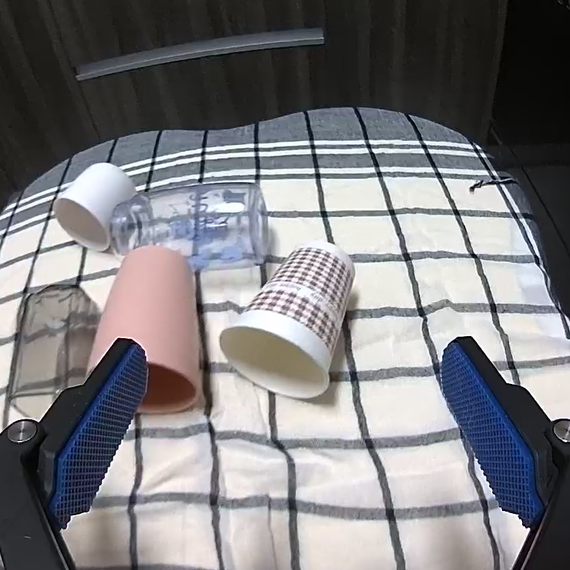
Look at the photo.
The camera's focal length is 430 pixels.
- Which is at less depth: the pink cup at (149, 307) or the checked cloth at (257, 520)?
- The checked cloth is closer.
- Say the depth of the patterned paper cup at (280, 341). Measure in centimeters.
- Somewhere near 24 cm.
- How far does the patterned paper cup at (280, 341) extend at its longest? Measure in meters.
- 0.10 m end to end.
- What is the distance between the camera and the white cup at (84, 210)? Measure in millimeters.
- Roughly 349 mm.
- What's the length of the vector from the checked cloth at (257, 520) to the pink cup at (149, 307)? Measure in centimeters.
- 15 cm or so.
